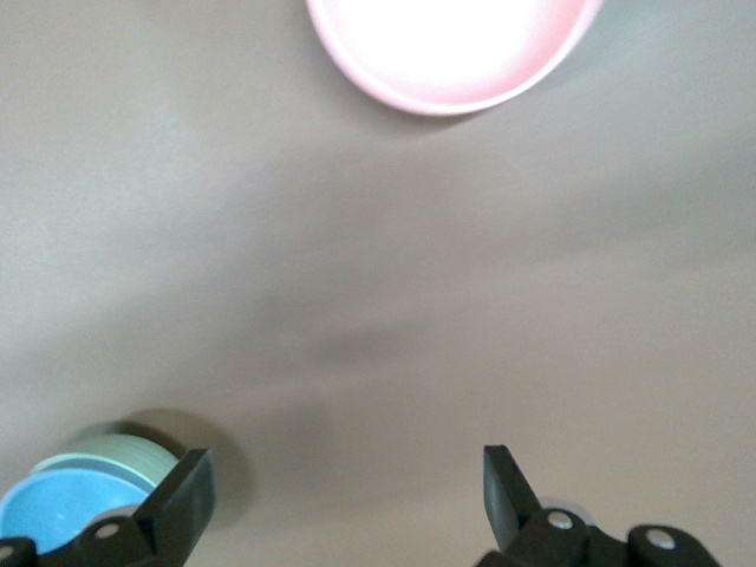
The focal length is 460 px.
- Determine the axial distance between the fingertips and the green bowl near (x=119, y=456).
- about 14.3 centimeters
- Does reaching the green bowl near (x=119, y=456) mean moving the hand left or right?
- left
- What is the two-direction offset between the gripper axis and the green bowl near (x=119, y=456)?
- left: 16.8 centimeters / down: 7.6 centimeters
